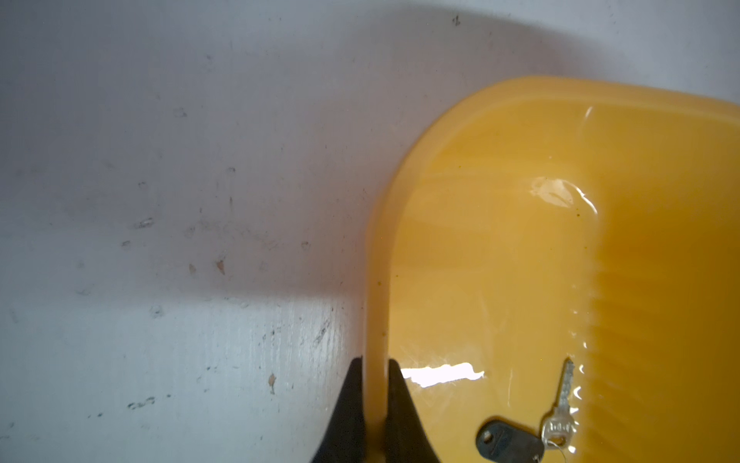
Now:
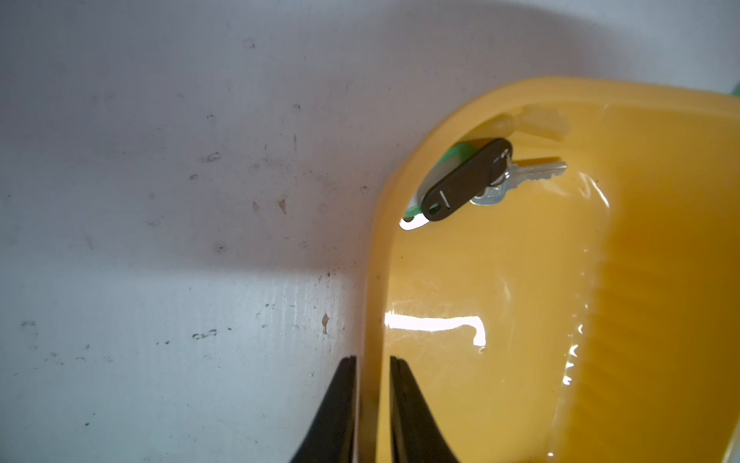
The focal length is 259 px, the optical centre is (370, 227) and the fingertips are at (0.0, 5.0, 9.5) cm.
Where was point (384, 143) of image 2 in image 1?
[323, 199]
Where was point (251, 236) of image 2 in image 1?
[189, 299]
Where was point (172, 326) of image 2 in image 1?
[105, 397]
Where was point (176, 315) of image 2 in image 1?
[109, 386]
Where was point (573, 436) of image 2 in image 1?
out of view
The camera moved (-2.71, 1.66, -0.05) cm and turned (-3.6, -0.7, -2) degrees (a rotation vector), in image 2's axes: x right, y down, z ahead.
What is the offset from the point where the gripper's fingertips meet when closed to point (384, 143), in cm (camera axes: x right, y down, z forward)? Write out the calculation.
In image 1: (323, 199)
Lens distortion: small
Without the rotation = (323, 199) rotated by (3.6, 0.7, 2) degrees = (327, 181)
Parallax in x = 327 - 384 = -57 px
Pixels from centre = 327 - 370 = -43 px
Depth = (focal length × move right - pixels from centre × move ahead) / parallax = (259 × (-2.71) - (-43) × (-0.05)) / (-57) = (-701.89 - 2.15) / (-57) = -704.04 / (-57) = 12.4 cm
Right of the camera ≈ 0.7 cm
Down from the camera ≈ -3.8 cm
Offset = (right, down, depth) - fingertips = (0.7, -3.8, 12.4) - (0.0, 5.0, 9.5) = (0.7, -8.8, 2.9) cm
Between the fingers? no
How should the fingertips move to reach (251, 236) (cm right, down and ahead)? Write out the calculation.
In image 1: (189, 299)
Lens distortion: small
Without the rotation = (189, 299) rotated by (3.6, 0.7, 2) degrees = (194, 275)
Parallax in x = 194 - 251 = -57 px
Pixels from centre = 194 - 370 = -176 px
Depth = (focal length × move right - pixels from centre × move ahead) / parallax = (259 × (-2.71) - (-176) × (-0.05)) / (-57) = (-701.89 - 8.8) / (-57) = -710.69 / (-57) = 12.5 cm
Right of the camera = (x - centre x) × depth / focal length = (251 - 370) × 12.5 / 259 = -5.7 cm
Down from the camera = (y - centre y) × depth / focal length = (236 - 227) × 12.5 / 259 = 0.4 cm
Offset = (right, down, depth) - fingertips = (-5.7, 0.4, 12.5) - (0.0, 5.0, 9.5) = (-5.7, -4.6, 3.0) cm
Between the fingers? no
